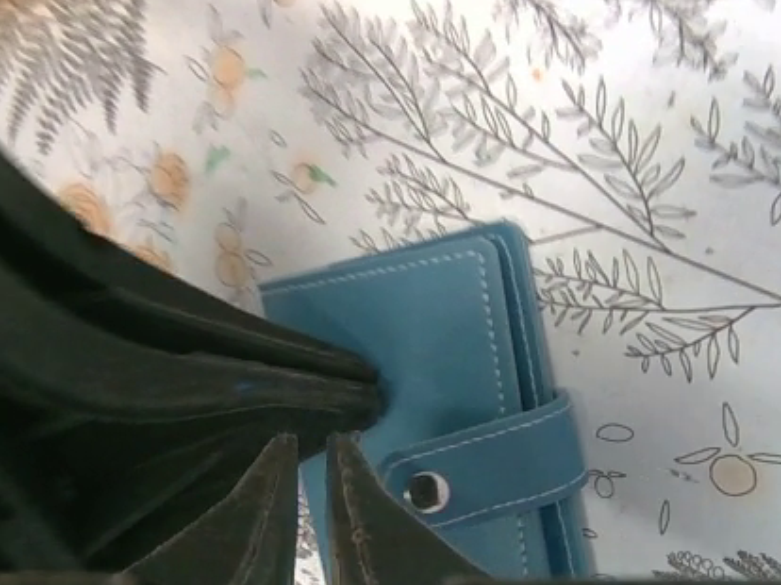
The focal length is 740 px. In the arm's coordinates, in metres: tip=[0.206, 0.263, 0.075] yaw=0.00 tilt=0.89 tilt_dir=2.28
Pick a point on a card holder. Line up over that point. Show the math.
Card holder: pixel (474, 442)
Going straight down, the gripper lands at: (423, 402)
Error right in the picture ~ 0.018 m
Error up in the picture ~ -0.004 m
Picture right, in the arm's axes = (cos(yaw), sin(yaw)) = (cos(0.00), sin(0.00)) = (1.000, 0.000)
Picture up, in the arm's axes = (-sin(yaw), cos(yaw)) = (0.000, 1.000)
Move = error right * picture right + error up * picture up = 0.018 * (1.000, 0.000) + (-0.004) * (0.000, 1.000) = (0.018, -0.004) m
New position = tip + move = (0.206, 0.263) + (0.018, -0.004) = (0.224, 0.259) m
Distance to move = sqrt(0.018**2 + (-0.004)**2) = 0.018 m
Lined up to begin with (within 0.02 m)? 0.018 < 0.02, so yes
